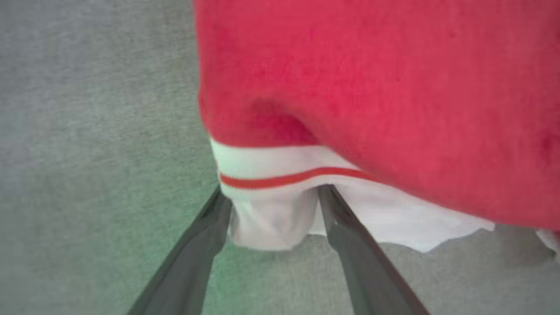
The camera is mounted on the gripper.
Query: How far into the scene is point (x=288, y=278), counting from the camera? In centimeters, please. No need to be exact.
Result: 11
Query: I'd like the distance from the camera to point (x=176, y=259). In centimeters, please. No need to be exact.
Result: 6
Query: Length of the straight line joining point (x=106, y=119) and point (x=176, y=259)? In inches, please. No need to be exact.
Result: 4
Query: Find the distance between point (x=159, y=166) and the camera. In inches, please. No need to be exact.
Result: 4
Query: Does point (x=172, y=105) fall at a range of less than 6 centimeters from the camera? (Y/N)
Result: N.
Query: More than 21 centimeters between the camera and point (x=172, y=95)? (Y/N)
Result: N.
